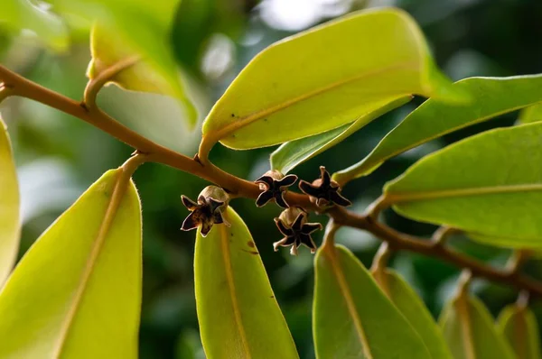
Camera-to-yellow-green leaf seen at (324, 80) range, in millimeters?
183
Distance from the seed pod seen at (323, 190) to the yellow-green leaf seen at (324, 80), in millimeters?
36
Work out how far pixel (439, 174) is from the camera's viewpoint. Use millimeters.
222
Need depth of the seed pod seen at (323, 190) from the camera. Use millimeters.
211
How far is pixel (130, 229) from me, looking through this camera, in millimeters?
205
